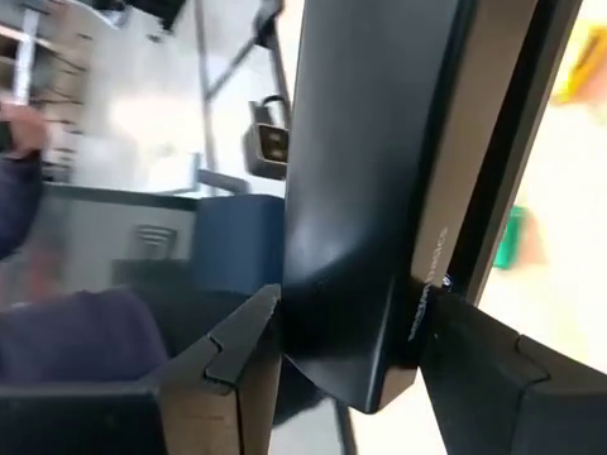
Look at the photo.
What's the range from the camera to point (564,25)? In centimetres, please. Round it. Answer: 8
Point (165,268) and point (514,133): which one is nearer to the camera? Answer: point (514,133)
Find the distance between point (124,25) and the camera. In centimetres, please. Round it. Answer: 372
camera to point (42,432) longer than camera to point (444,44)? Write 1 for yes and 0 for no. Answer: 0
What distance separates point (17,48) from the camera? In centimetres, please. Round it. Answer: 426
